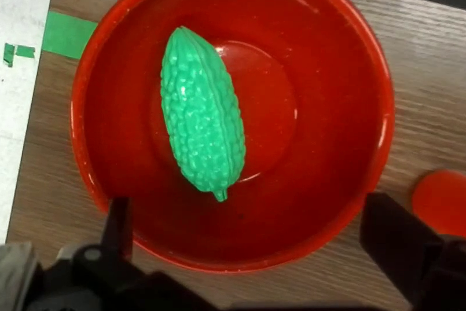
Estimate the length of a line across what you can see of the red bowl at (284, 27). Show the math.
True size ≈ 15.6 cm
Opposite edges: (70, 114), (392, 114)
Size in pixels = 392 - 70 = 322 px
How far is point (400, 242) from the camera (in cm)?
13.7
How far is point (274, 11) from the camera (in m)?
0.224
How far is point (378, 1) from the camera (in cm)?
24.4
